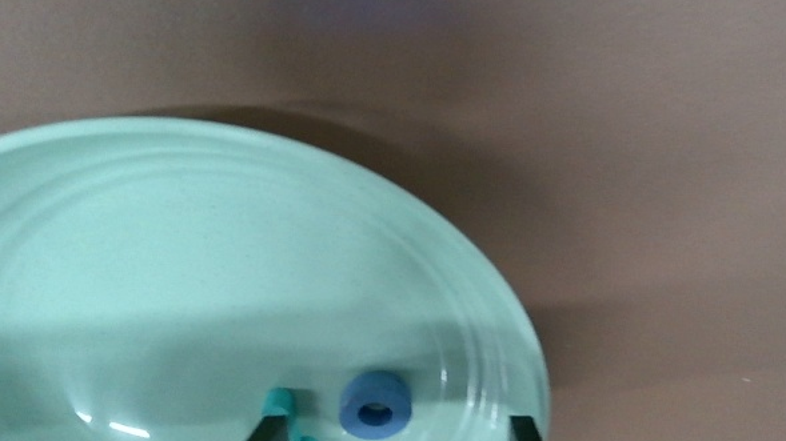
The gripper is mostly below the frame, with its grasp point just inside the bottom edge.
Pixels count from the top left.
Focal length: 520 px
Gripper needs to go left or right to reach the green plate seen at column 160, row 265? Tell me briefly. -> Left, that's it.
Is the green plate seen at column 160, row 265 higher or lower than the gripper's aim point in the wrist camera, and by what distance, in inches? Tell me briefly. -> 2 inches up in the wrist view.
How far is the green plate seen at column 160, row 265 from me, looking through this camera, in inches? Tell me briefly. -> That's 6 inches.
